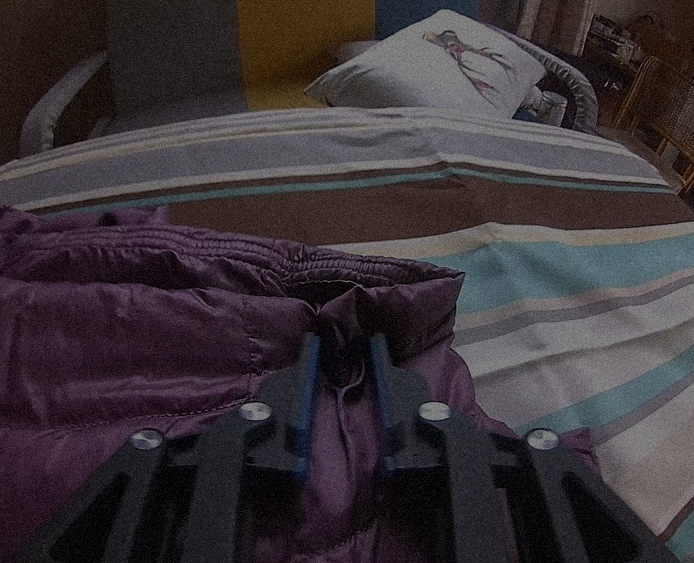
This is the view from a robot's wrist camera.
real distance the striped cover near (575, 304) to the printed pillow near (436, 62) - 21.5 in
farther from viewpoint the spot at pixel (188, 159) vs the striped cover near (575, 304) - the spot at pixel (188, 159)
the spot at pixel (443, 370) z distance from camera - 4.7 in
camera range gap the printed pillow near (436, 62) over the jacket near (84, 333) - 17.2 in
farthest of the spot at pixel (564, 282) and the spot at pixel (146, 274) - the spot at pixel (564, 282)
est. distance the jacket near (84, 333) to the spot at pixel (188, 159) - 7.0 in
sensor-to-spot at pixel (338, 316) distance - 4.9 in
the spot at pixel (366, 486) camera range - 3.7 in
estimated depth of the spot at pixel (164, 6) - 24.1 in
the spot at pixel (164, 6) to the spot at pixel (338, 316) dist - 38.3 in
